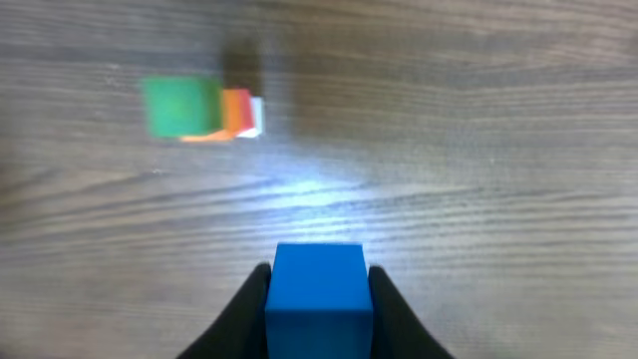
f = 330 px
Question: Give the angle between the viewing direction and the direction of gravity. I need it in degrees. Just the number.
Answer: 14

